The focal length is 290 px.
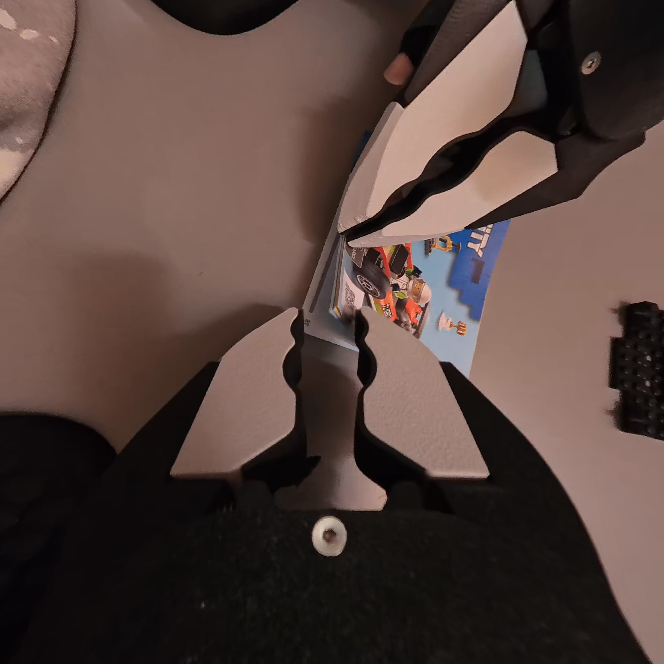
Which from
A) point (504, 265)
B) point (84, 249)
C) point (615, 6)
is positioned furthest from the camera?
point (504, 265)

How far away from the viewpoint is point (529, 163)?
0.403 ft

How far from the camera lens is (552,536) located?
5.3 cm

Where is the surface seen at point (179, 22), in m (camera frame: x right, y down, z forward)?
(-0.098, -0.199, 0.187)

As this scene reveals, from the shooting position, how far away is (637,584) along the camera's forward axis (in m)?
0.165

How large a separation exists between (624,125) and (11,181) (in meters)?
0.288

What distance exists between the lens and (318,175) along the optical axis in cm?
18.2

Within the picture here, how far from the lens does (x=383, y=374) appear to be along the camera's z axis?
0.090 meters

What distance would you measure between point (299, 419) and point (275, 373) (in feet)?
0.064

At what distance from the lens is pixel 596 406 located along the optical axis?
0.586ft

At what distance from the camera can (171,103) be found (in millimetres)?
178

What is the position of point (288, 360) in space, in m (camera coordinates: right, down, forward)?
(-0.015, 0.009, 0.096)

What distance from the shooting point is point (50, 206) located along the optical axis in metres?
0.161

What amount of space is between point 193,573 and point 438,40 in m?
0.156

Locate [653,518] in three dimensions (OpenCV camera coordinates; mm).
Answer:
(186, 108, 172)

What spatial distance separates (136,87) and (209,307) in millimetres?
145

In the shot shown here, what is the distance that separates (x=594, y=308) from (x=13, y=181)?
0.348 metres

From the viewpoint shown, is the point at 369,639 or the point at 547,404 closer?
the point at 369,639

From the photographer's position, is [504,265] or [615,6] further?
[504,265]

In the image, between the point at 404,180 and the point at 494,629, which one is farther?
the point at 404,180

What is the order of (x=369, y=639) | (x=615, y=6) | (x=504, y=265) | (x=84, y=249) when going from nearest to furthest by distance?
(x=369, y=639)
(x=615, y=6)
(x=84, y=249)
(x=504, y=265)

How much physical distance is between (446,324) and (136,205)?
193 millimetres

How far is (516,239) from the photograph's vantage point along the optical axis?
0.624 ft
